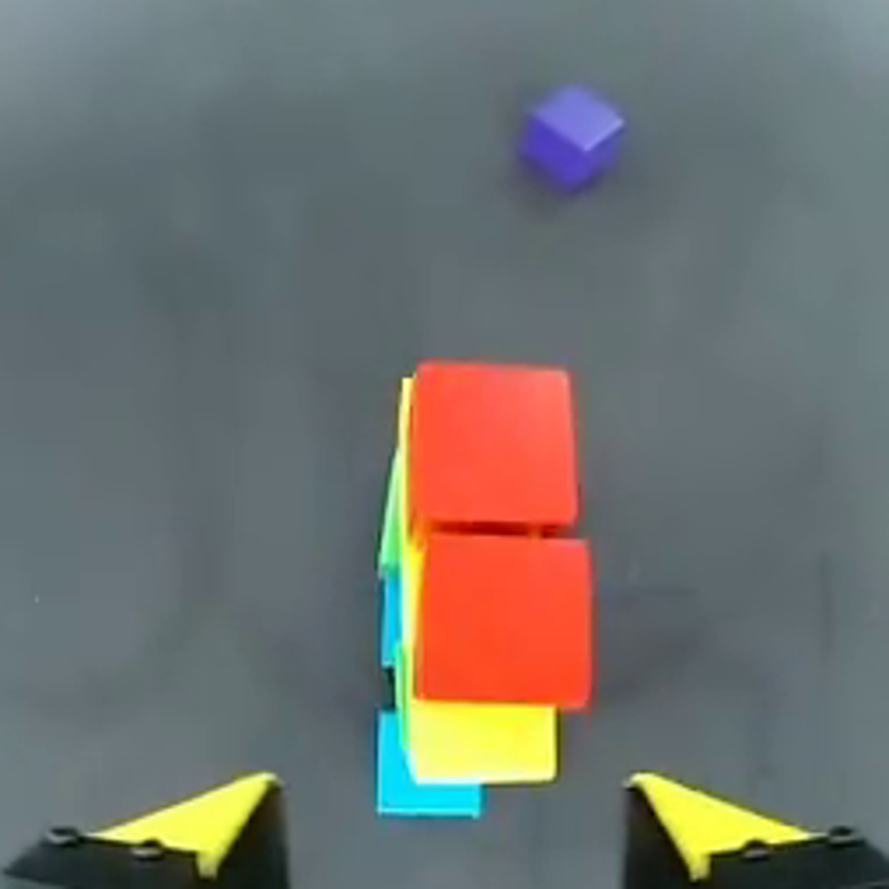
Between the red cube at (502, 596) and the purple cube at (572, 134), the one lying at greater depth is the purple cube.
